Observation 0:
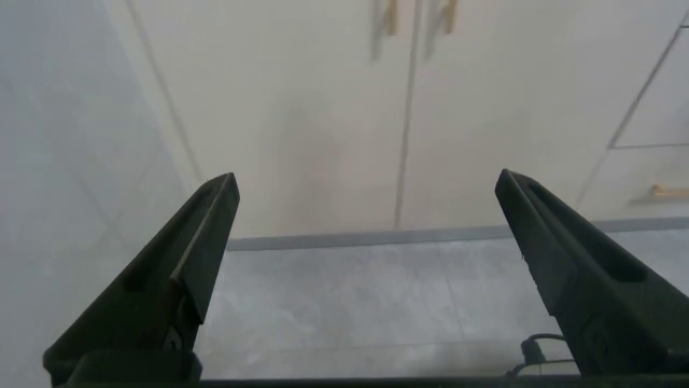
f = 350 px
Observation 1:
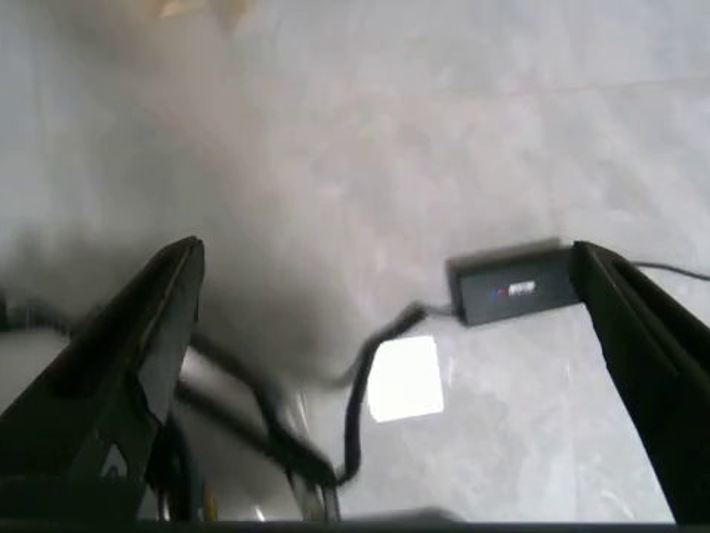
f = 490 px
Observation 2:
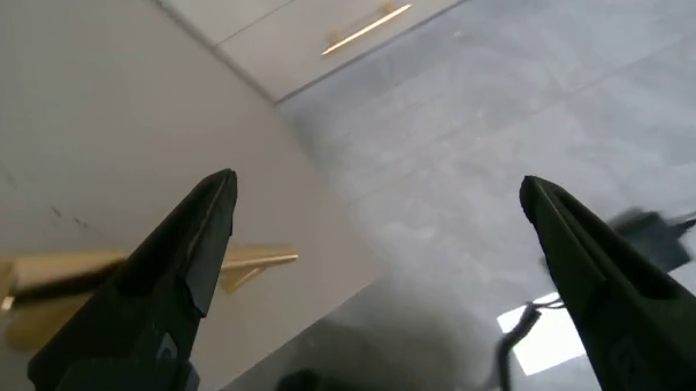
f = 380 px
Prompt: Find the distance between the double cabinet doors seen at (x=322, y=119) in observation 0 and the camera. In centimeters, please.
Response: 59.6 centimetres

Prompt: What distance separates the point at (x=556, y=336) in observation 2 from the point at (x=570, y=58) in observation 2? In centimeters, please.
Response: 53.7 centimetres

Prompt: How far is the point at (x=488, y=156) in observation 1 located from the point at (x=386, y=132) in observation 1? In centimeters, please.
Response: 17.1 centimetres

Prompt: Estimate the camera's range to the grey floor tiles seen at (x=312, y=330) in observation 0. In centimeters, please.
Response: 74.4 centimetres

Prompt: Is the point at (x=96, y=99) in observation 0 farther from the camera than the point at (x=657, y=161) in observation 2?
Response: no

